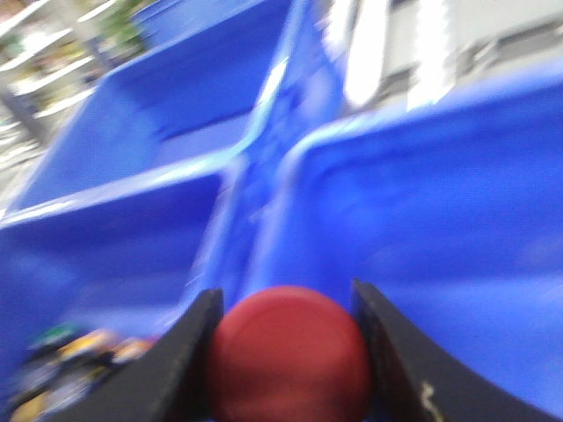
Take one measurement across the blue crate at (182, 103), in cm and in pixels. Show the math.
True span ≈ 46.2 cm
Opposite edges: (16, 198), (325, 57)
Span in pixels = √((325 - 16)² + (198 - 57)²) = 340 px
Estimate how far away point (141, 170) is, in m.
0.786
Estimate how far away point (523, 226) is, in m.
0.361
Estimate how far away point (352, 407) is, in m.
0.094
